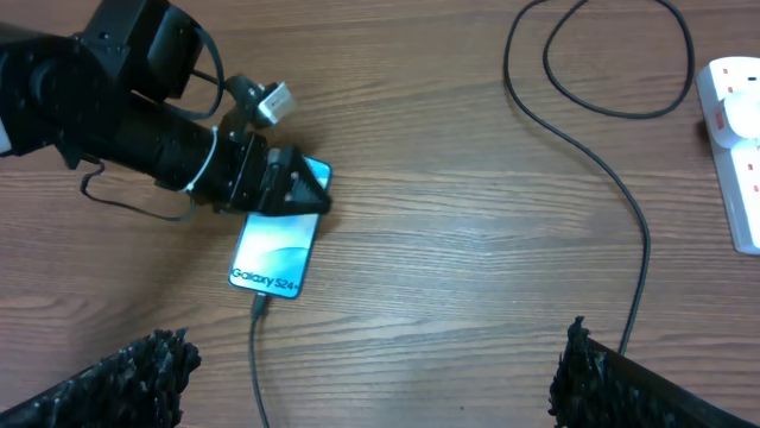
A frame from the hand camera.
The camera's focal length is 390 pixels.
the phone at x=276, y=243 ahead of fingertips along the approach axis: 12 in
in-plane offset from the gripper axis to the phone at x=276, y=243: 4 in to the left, then 5 in down
